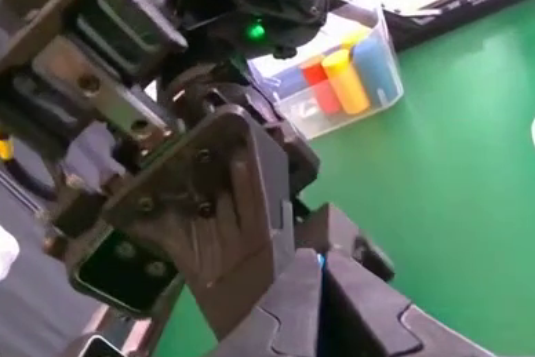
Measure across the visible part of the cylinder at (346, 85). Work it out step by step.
Actual span ≈ 6.7 cm
Edges: (333, 52), (358, 113)
Apparent span = sqrt((358 - 333)^2 + (113 - 52)^2) = 66 px
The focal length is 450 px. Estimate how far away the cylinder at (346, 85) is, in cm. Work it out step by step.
Depth = focal length * actual span / apparent span = 450 * 6.7 / 66 = 45.7 cm
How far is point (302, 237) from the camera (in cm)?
17.3
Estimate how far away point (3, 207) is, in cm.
189.5
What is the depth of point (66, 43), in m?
0.13
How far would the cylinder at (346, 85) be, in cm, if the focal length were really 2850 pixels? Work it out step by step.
Depth = focal length * actual span / apparent span = 2850 * 6.7 / 66 = 289.3 cm
